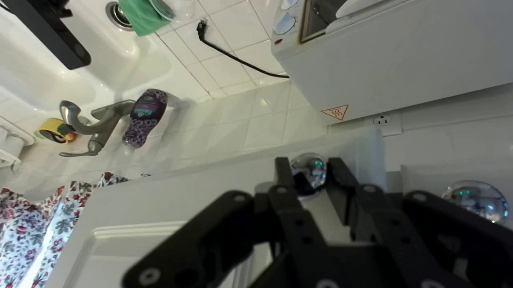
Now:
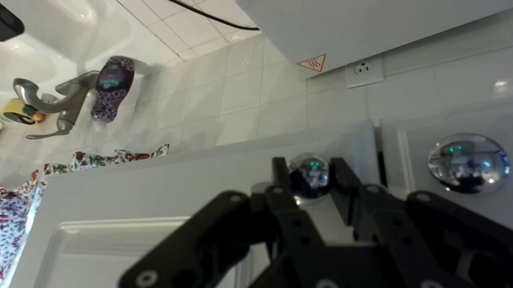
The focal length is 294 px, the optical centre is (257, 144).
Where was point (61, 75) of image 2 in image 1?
[99, 101]
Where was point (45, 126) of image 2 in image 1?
[74, 146]
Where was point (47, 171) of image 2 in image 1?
[73, 188]
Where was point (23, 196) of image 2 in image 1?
[43, 210]
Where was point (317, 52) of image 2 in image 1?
[341, 102]
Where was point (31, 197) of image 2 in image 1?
[53, 212]
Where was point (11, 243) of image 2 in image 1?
[24, 255]
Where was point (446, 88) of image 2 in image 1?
[461, 146]
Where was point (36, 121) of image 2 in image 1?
[67, 140]
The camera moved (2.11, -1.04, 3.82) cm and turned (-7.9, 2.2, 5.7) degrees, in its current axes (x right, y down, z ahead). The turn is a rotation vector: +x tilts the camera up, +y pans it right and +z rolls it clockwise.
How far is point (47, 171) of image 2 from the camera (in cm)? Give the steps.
Same point in image 1: (73, 188)
Lens distortion: small
Without the rotation = (73, 188) rotated by (7.9, -2.2, -5.7) degrees = (63, 166)
Disparity in x = 63 - 47 = 16 px
Pixels from centre = 63 - 257 = -194 px
Depth = (focal length × move right - pixels from centre × move ahead) / disparity = (294 × 2.11 - (-194) × 3.82) / 16 = (620.34 - (-741.08)) / 16 = 1361.42 / 16 = 85.1 cm
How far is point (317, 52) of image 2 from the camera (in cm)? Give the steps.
Same point in image 1: (341, 102)
Lens distortion: small
Without the rotation = (341, 102) rotated by (7.9, -2.2, -5.7) degrees = (325, 52)
Disparity in x = 325 - 317 = 8 px, too small to triangulate
Depth ≈ 53.7 cm
